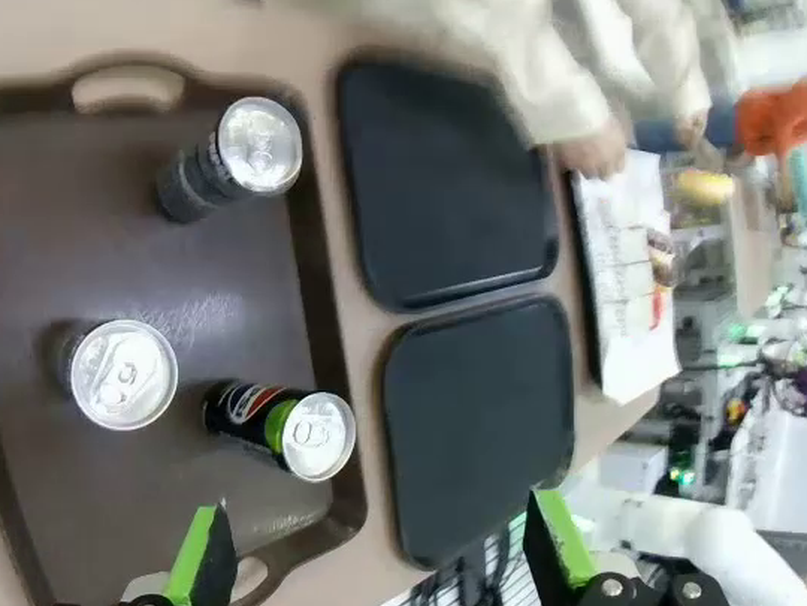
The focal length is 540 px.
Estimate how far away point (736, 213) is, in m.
2.04
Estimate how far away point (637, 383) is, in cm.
78.4
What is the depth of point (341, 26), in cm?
46.3
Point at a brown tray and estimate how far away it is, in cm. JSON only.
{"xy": [50, 226], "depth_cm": 31.7}
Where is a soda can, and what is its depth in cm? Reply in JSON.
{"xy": [117, 364], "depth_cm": 23.8}
